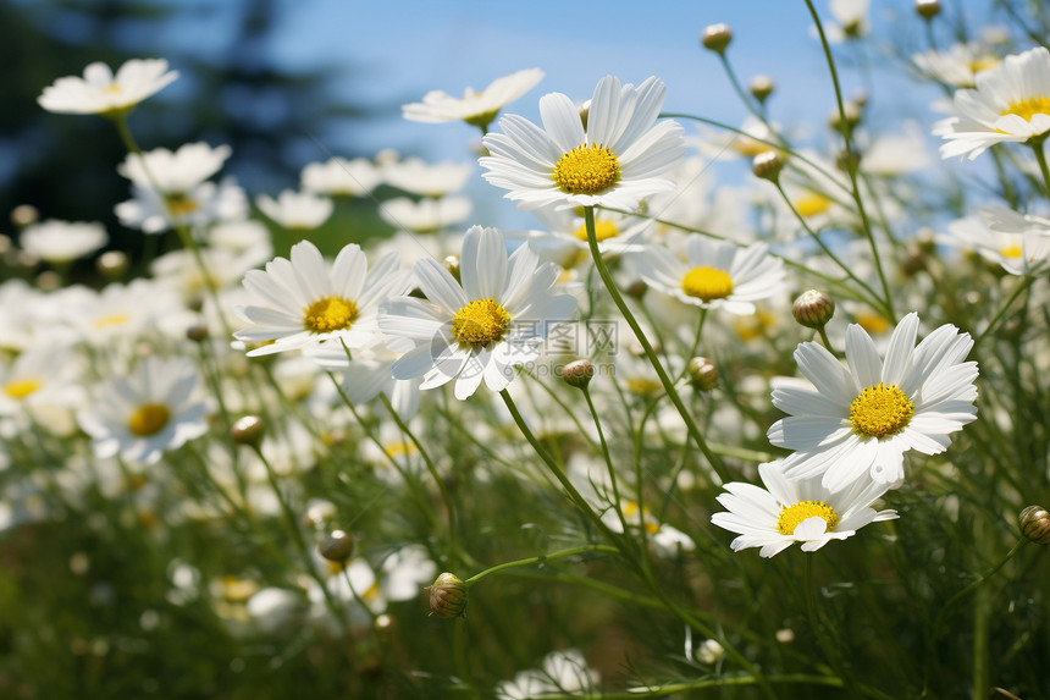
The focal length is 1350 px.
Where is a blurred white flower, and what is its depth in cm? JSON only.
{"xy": [108, 88], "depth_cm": 49.7}
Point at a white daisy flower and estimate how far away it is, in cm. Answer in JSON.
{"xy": [874, 403], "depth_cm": 31.0}
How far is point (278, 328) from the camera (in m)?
0.347
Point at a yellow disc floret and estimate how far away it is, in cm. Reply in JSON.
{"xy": [587, 170], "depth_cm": 32.5}
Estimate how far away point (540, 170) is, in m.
0.335
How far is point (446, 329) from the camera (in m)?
0.320
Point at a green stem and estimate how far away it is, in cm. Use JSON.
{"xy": [647, 346], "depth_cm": 29.6}
